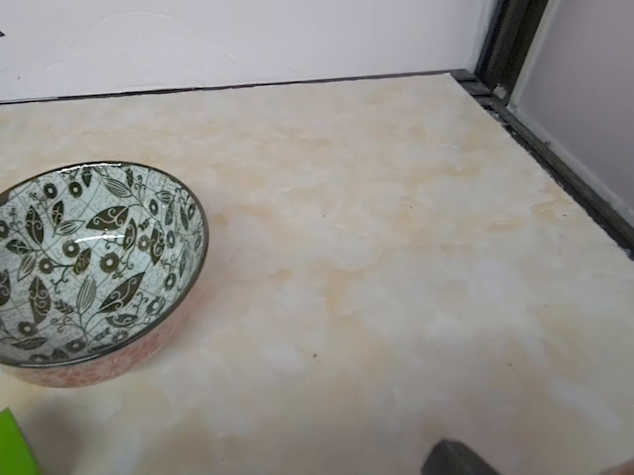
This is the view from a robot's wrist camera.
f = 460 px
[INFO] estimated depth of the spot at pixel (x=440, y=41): 52.6 cm
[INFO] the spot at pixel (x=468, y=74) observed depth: 54.9 cm
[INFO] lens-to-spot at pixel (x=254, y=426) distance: 20.9 cm
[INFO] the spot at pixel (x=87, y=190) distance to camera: 23.3 cm
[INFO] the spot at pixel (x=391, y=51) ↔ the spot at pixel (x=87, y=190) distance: 38.4 cm
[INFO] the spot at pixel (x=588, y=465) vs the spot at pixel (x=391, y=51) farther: The spot at pixel (x=391, y=51)
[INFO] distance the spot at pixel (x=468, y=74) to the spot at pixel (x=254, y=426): 46.2 cm
